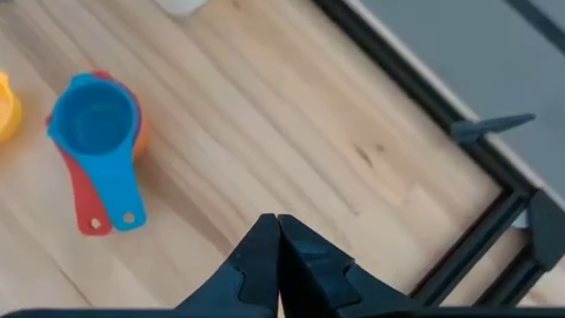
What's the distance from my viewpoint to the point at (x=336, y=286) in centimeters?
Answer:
6.6 cm.
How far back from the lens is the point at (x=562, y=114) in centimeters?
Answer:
145.8 cm.
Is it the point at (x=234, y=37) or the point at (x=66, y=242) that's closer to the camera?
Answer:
The point at (x=66, y=242).
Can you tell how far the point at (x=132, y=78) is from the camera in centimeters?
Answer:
39.6 cm.
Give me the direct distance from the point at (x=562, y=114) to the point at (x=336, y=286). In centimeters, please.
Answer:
171.0 cm.
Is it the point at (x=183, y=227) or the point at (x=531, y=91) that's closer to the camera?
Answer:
The point at (x=183, y=227).
